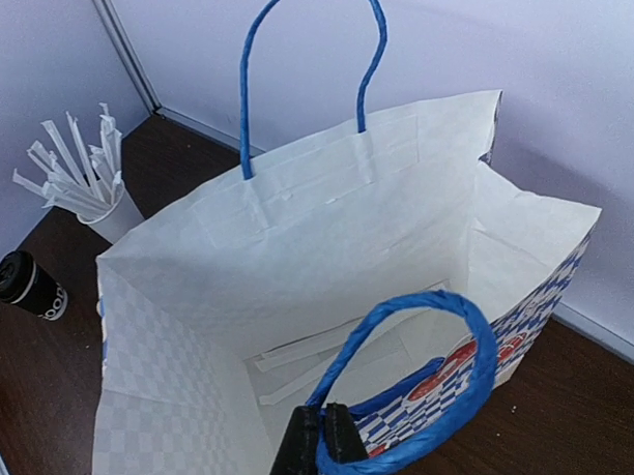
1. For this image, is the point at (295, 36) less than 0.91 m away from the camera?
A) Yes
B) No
A
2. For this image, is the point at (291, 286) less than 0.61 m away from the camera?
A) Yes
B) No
A
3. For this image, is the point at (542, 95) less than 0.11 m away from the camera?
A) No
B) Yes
A
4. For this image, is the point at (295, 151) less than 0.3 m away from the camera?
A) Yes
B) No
A
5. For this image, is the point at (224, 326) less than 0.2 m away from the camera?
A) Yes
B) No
B
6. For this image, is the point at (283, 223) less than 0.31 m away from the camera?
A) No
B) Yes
B
